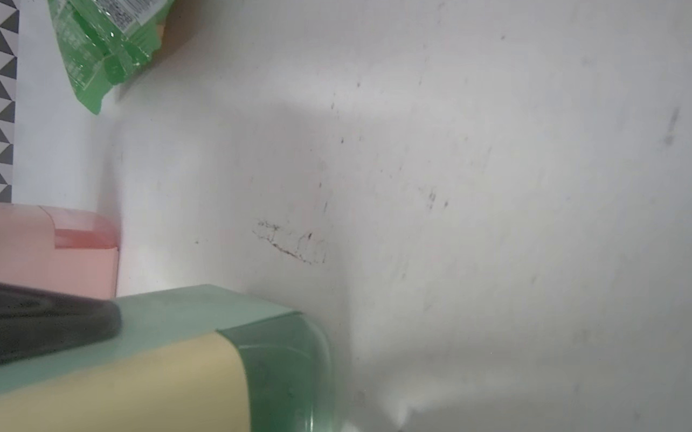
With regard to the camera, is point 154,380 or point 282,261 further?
point 282,261

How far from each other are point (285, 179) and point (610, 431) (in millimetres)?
105

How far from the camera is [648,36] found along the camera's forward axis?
7.3 cm

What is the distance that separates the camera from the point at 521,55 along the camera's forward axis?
8.5cm

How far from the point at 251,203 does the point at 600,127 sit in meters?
0.106

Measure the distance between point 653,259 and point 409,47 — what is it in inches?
2.76

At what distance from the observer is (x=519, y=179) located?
0.272 ft

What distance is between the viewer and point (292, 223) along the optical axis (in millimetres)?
124

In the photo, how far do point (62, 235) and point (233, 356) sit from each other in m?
0.176

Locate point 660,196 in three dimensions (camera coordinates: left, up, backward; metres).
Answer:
(-0.056, 0.003, -0.070)

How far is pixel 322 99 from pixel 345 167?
2.3 cm

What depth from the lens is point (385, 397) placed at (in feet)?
0.332

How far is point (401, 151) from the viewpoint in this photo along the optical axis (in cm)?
10.0

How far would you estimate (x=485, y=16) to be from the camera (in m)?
0.090

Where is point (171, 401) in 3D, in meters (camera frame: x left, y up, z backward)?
(0.038, -0.038, -0.072)

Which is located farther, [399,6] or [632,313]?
[399,6]

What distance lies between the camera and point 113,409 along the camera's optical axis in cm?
6.6

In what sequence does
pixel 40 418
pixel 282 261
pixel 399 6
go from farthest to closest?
1. pixel 282 261
2. pixel 399 6
3. pixel 40 418

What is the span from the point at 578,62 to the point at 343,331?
8.4cm

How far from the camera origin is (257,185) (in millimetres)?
136

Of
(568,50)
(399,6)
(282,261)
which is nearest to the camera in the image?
(568,50)

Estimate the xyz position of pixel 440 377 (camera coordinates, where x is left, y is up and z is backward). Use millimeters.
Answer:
(-24, -40, -92)
